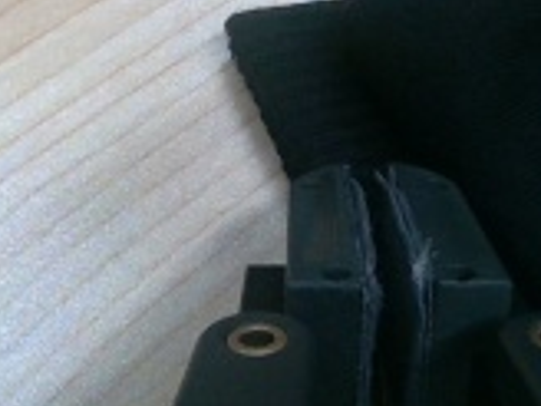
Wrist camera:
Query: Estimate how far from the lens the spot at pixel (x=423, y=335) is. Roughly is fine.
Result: 7 cm.
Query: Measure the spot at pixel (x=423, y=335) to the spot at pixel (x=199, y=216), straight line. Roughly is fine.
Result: 5 cm.
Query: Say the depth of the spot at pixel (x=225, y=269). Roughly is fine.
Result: 11 cm.
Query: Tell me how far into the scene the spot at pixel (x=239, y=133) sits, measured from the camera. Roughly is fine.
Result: 12 cm.
